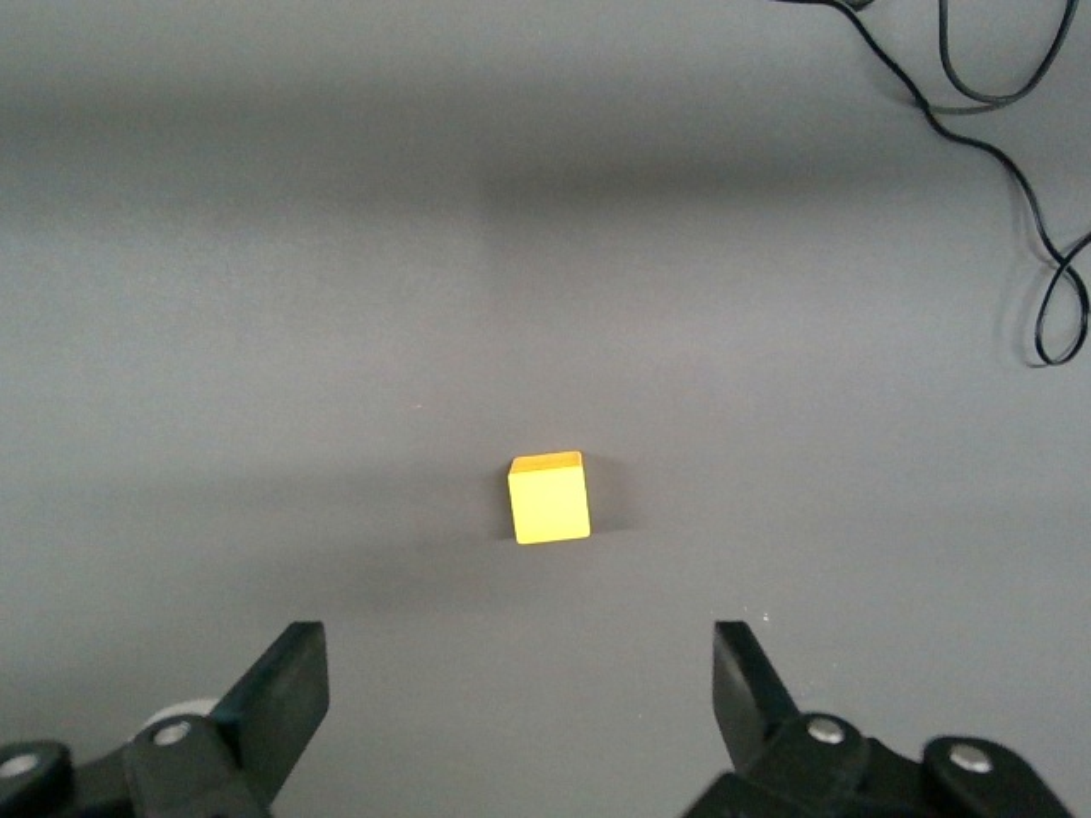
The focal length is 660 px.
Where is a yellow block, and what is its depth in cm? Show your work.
Location: (548, 484)
Opposite edges: (512, 502), (585, 493)
Span in pixels = √((585 - 512)² + (502 - 493)²) = 74 px
Physical span ≈ 4.9 cm
Distance = focal length · physical span / span in pixels = 660 · 4.9 / 74 = 43.7 cm
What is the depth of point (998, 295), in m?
0.47
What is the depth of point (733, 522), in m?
0.49
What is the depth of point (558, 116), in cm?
45.3
